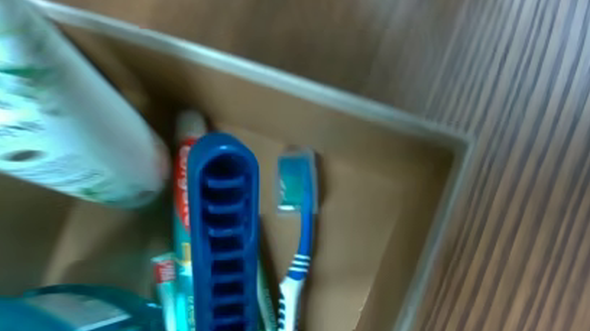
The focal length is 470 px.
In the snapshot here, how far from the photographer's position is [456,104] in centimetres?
27.6

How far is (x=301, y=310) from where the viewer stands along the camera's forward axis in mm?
257

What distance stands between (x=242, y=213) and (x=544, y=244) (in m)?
0.234

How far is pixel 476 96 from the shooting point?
0.277 meters

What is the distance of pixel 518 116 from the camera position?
0.273 metres

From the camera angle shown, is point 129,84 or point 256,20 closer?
point 129,84

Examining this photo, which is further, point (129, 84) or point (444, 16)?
point (444, 16)

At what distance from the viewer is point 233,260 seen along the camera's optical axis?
2.95 inches

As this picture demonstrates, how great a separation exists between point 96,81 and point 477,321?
8.62 inches

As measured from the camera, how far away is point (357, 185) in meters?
0.269

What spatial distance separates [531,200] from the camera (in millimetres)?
264

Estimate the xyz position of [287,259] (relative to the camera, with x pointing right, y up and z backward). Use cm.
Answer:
(-0.5, -5.3, -26.3)

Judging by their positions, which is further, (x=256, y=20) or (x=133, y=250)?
(x=256, y=20)

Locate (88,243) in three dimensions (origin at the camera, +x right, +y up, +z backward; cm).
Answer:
(-12.5, -4.7, -26.9)

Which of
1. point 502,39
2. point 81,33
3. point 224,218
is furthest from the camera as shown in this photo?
point 502,39

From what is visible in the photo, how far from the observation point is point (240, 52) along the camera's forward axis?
0.290 metres

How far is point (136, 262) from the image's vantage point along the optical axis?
0.871 feet

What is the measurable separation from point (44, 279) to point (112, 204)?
0.278ft

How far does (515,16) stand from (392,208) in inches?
5.03

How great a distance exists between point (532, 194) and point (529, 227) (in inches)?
0.70

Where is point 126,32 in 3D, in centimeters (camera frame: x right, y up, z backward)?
(-6.8, 5.4, -18.6)

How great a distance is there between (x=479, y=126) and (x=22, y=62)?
0.232m

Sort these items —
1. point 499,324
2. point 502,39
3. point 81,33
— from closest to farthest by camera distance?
1. point 81,33
2. point 499,324
3. point 502,39
